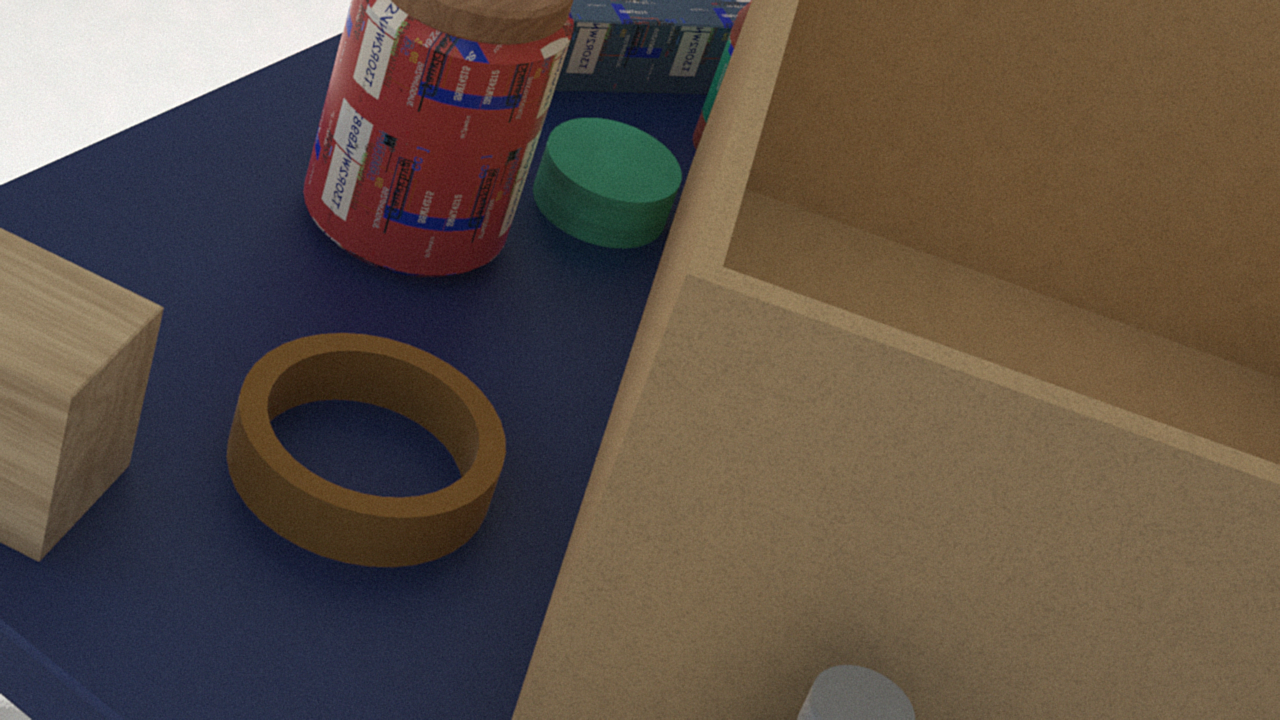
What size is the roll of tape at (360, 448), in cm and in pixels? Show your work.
Actual span ≈ 9.3 cm
Edge pixels: (235, 412), (494, 488)
Span in the image = √((494 - 235)² + (488 - 412)²) = 270 px
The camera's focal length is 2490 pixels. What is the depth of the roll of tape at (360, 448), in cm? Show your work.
Distance = focal length × actual span / span in the image = 2490 × 9.3 / 270 = 85.8 cm
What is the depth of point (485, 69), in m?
0.919
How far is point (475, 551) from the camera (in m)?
0.875
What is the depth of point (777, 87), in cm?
106.5
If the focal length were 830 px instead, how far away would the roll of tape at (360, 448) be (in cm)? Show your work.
Distance = focal length × actual span / span in the image = 830 × 9.3 / 270 = 28.6 cm
